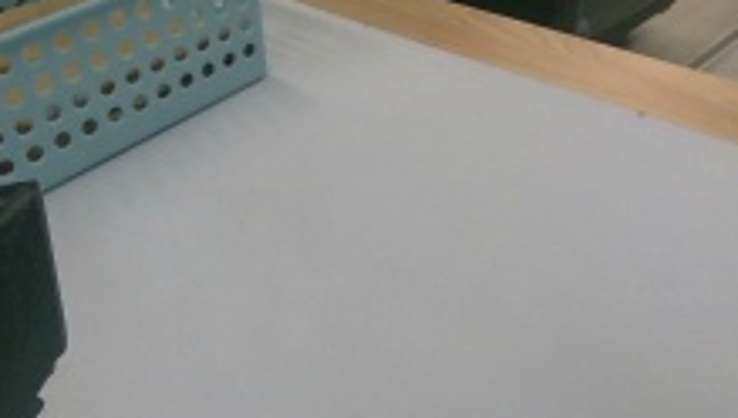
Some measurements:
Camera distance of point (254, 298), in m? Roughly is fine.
I'd estimate 0.29 m.
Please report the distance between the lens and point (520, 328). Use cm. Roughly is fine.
That's 27 cm.
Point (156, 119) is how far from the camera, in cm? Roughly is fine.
Looks like 40 cm.
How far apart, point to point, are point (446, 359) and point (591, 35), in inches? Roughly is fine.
I get 65 in.
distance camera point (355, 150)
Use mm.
Depth: 376 mm.
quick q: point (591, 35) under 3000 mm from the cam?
yes
